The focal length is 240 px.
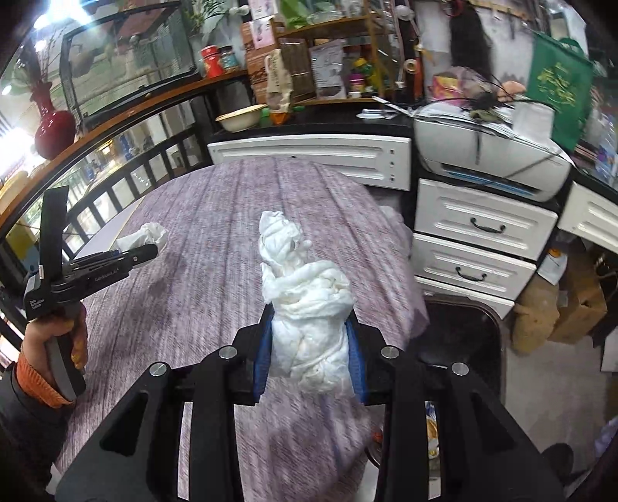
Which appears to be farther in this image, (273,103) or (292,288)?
(273,103)

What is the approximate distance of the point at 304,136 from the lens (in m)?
0.629

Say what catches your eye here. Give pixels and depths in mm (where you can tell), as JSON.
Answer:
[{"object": "red vase", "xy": [54, 128]}, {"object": "printer", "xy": [491, 158], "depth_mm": 374}]

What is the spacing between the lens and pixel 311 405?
0.487ft

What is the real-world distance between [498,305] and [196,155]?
1.868 meters

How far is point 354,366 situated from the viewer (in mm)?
82

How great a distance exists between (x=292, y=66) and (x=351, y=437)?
99.5 cm

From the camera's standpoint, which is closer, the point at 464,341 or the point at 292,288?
the point at 292,288

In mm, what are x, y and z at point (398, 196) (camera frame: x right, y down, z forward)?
(251, -153, 637)

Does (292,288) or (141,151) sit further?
(141,151)

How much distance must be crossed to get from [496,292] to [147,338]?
0.898m

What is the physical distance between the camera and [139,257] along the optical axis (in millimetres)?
213

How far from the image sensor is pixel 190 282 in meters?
0.270

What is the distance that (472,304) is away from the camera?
34.2 centimetres

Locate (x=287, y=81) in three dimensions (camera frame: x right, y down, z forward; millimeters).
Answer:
(-68, -506, 581)

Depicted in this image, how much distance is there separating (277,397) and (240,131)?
2.735ft

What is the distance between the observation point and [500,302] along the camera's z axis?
1.999 feet

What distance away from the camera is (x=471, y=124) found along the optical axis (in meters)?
0.360
